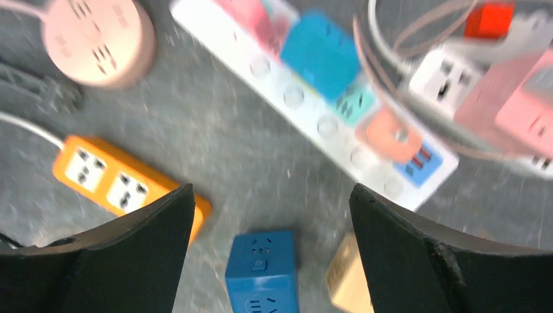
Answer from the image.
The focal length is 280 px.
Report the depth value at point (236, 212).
Roughly 30.5 cm from the viewpoint.
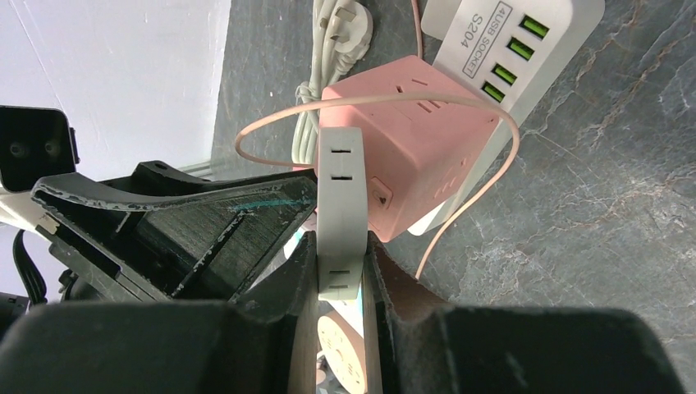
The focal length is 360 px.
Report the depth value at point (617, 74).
Roughly 15.1 cm from the viewpoint.
